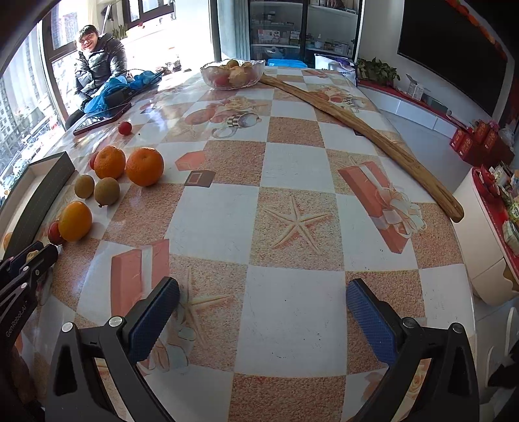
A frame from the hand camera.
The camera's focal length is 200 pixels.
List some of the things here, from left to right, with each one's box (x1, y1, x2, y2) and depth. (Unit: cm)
- orange fruit: [93, 145, 126, 179], 14.9 cm
- brown kiwi fruit: [94, 177, 120, 207], 13.6 cm
- small red tomato: [118, 121, 132, 136], 21.6 cm
- orange fruit: [126, 147, 164, 186], 14.1 cm
- glass fruit bowl: [200, 59, 265, 90], 27.2 cm
- red gift box: [338, 161, 426, 254], 14.3 cm
- green potted plant: [357, 57, 401, 87], 123.0 cm

